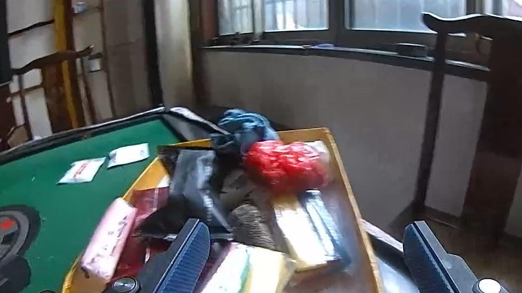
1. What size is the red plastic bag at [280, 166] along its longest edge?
~7.4 cm
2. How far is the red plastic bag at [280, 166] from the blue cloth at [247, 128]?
~5.5 cm
